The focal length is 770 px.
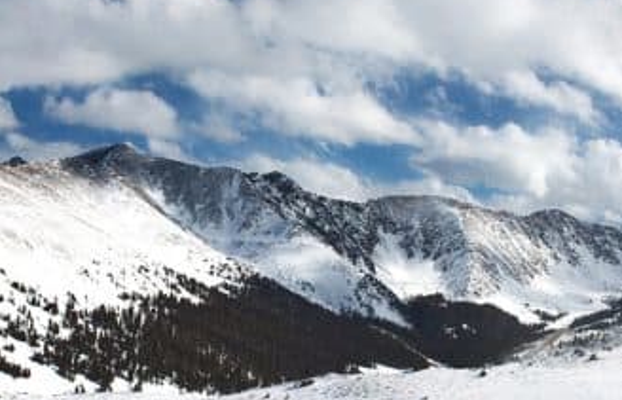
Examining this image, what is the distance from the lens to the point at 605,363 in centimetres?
4785

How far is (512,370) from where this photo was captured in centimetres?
4630

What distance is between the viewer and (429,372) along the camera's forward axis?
46.9 metres

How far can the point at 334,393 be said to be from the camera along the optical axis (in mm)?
44230
